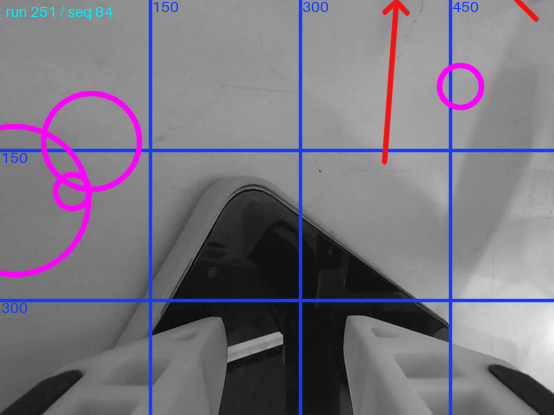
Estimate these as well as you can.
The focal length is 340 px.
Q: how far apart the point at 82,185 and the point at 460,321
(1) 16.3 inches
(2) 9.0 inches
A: 2
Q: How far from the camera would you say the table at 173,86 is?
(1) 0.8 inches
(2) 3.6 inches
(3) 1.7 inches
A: 2
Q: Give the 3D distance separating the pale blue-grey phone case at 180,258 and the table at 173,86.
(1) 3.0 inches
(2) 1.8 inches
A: 2
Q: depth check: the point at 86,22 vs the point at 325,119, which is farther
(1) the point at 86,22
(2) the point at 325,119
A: 2
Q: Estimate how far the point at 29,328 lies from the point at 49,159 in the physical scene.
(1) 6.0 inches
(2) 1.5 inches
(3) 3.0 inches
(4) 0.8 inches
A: 2
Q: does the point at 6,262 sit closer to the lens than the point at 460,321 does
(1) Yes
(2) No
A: 1
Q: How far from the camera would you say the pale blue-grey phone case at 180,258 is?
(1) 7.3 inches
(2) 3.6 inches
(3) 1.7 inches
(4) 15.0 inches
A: 2
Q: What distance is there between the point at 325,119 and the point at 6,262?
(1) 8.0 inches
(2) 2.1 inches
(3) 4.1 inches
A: 3
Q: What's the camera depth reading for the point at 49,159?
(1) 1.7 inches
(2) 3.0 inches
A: 2
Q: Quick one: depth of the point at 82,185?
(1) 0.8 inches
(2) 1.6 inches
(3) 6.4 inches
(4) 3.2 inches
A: 4
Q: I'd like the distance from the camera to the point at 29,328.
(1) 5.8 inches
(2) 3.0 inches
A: 2
